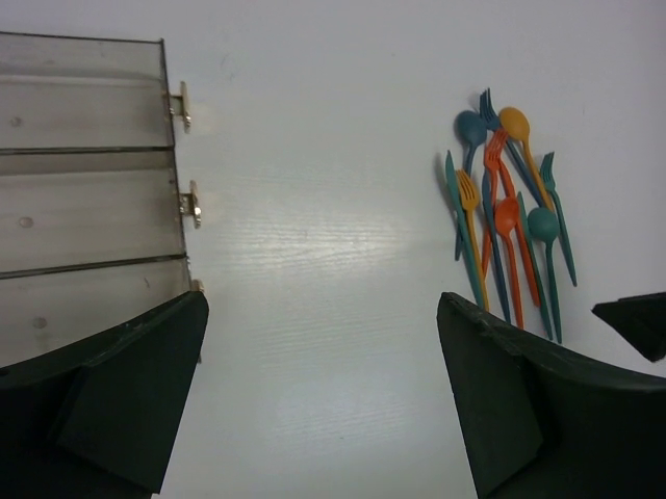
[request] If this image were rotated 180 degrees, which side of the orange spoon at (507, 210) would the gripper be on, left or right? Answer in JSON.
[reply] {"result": "right"}
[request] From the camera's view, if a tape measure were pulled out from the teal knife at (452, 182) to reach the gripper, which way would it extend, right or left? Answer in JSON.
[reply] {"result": "left"}
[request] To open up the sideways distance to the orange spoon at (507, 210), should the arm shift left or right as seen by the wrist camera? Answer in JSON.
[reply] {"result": "left"}
